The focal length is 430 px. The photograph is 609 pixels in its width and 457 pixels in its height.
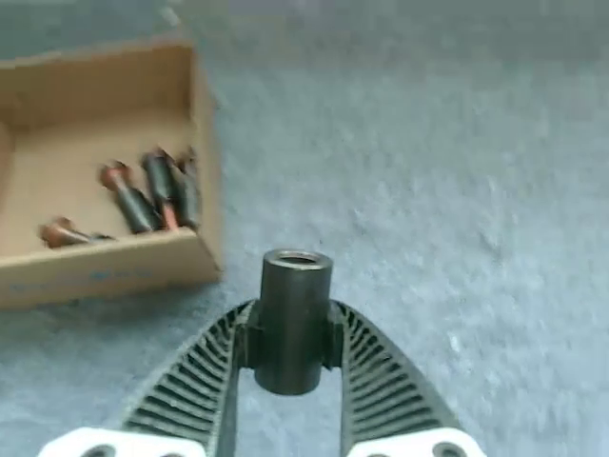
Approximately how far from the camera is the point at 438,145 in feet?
0.95

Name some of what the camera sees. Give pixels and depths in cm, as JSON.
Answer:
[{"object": "sleeve", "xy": [292, 304], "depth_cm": 10.3}, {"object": "cardboard box", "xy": [105, 270], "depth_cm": 22.8}]

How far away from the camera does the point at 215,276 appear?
250mm

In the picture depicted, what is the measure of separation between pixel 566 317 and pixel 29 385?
0.952 ft

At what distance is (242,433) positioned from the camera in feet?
0.69

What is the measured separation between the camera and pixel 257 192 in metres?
0.28

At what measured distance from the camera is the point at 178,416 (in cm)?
7.8

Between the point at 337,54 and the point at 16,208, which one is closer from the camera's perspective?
the point at 16,208

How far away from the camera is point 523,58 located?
1.051ft

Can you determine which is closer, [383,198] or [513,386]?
[513,386]

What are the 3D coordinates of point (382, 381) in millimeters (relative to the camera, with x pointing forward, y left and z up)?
(89, -14, -31)

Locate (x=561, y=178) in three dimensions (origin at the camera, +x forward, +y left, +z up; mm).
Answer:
(268, -153, 31)

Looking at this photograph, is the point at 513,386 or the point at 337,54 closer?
the point at 513,386

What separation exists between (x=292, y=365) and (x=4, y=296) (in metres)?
0.21

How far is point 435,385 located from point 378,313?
45 millimetres

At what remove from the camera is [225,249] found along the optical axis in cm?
26.4

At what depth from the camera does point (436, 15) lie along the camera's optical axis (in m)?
0.35

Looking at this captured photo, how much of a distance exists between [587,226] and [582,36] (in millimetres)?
169
